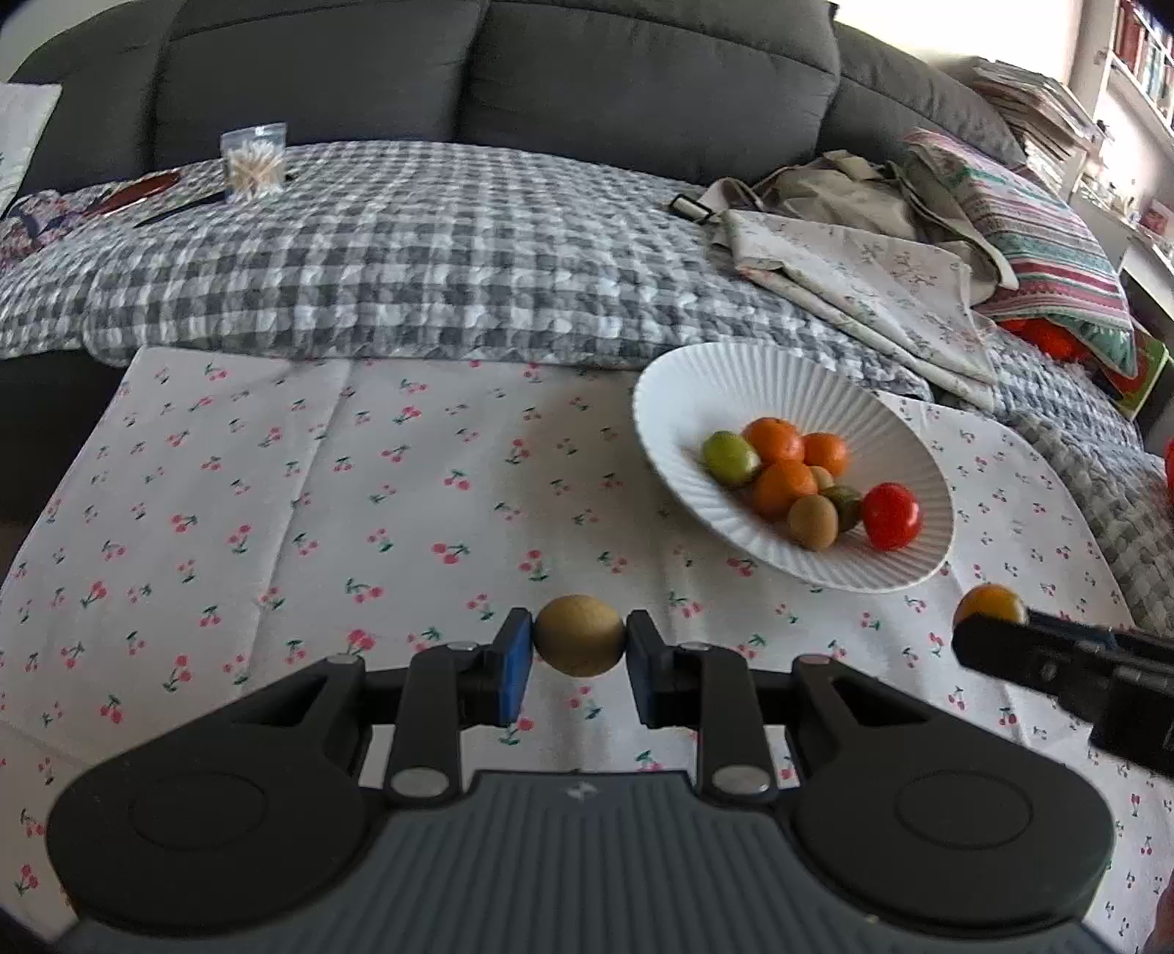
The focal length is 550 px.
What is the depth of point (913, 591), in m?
0.286
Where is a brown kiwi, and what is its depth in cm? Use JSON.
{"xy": [579, 635], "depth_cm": 13.7}
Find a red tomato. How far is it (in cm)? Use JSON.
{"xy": [891, 515], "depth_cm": 25.8}
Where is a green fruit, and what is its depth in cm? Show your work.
Pixel: (729, 458)
Endpoints: (708, 437), (751, 480)
Size in pixels = sqrt((751 - 708)^2 + (480 - 437)^2) = 61 px
Physical size: about 3.4 cm
Distance = focal length * physical size / size in pixels = 550 * 3.4 / 61 = 30.7 cm
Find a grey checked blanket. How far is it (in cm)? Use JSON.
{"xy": [439, 265], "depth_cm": 35.9}
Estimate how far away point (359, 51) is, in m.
0.586
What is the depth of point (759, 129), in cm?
67.5
